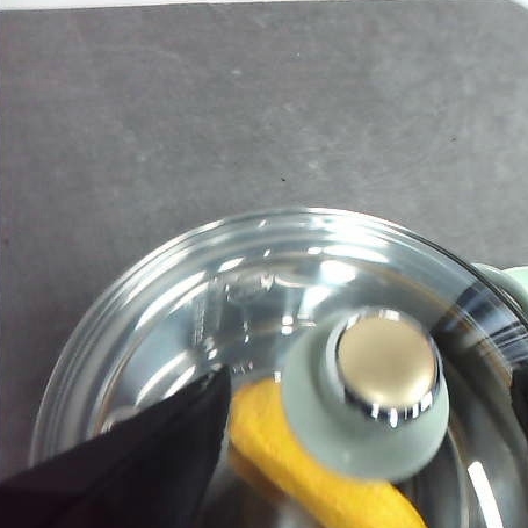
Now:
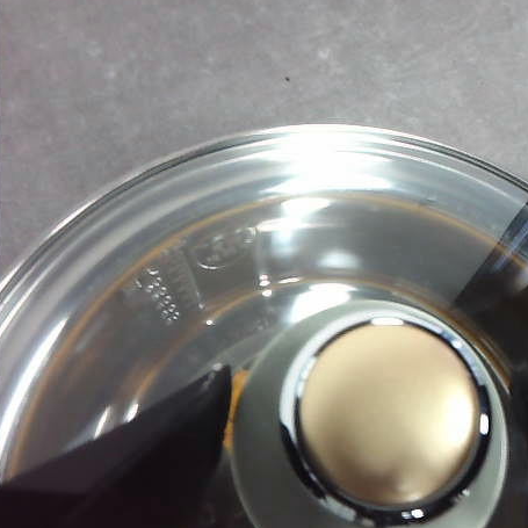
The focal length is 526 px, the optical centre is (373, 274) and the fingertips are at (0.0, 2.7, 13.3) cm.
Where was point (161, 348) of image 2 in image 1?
[198, 356]
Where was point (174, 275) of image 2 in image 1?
[212, 304]
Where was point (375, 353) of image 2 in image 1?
[378, 332]
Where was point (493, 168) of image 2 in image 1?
[446, 252]
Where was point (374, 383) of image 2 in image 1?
[378, 346]
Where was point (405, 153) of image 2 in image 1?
[384, 234]
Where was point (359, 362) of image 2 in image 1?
[369, 335]
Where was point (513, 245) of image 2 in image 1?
[463, 311]
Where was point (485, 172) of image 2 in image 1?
[440, 253]
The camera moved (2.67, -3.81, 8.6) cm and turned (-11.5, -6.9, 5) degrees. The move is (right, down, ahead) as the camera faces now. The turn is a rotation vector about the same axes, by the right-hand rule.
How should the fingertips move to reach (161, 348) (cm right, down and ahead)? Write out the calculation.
Match in image 1: (198, 356)
Lens distortion: small
With the camera's turn undone = (198, 356) rotated by (11.5, 6.9, -5) degrees = (271, 260)
Parallax in x = 271 − 161 = 110 px
Pixels from centre = 271 − 373 = -102 px
Depth = (focal length × move right − pixels from centre × move ahead) ÷ parallax = (526 × 2.67 − (-102) × 8.6) ÷ 110 = (1404.42 − (-877.2)) ÷ 110 = 2281.62 ÷ 110 = 20.7 cm
Right of the camera = (x − centre x) × depth ÷ focal length = (161 − 373) × 20.7 ÷ 526 = -8.3 cm
Down from the camera = (y − centre y) × depth ÷ focal length = (348 − 274) × 20.7 ÷ 526 = 2.9 cm
Offset = (right, down, depth) − fingertips = (-8.3, 2.9, 20.7) − (0.0, 2.7, 13.3) = (-8.3, 0.2, 7.4) cm
Between the fingers? no
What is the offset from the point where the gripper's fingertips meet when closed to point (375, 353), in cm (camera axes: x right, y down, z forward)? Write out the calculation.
Match in image 1: (378, 332)
Lens distortion: small
With the camera's turn undone = (378, 332) rotated by (11.5, 6.9, -5) degrees = (442, 223)
Parallax in y = 223 − 353 = -130 px
Pixels from centre = 223 − 274 = -51 px
Depth = (focal length × move down − pixels from centre × move ahead) ÷ parallax = (526 × (-3.81) − (-51) × 8.6) ÷ (-130) = (-2004.06 − (-438.6)) ÷ (-130) = -1565.46 ÷ (-130) = 12.0 cm
Right of the camera = (x − centre x) × depth ÷ focal length = (375 − 373) × 12.0 ÷ 526 = 0.0 cm
Down from the camera = (y − centre y) × depth ÷ focal length = (353 − 274) × 12.0 ÷ 526 = 1.8 cm
Offset = (right, down, depth) − fingertips = (0.0, 1.8, 12.0) − (0.0, 2.7, 13.3) = (0.0, -0.9, -1.3) cm
Between the fingers? maybe
